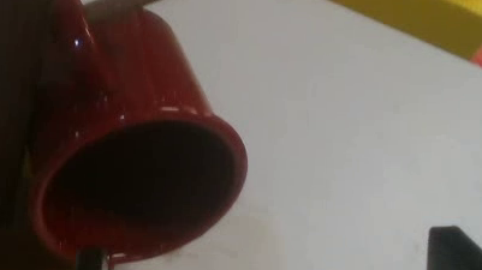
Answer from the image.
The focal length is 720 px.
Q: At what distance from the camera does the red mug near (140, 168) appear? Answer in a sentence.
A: As far as I can tell, the red mug near (140, 168) is 37.6 cm from the camera.
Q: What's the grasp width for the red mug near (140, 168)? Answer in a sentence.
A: The true width of the red mug near (140, 168) is 9.2 cm.
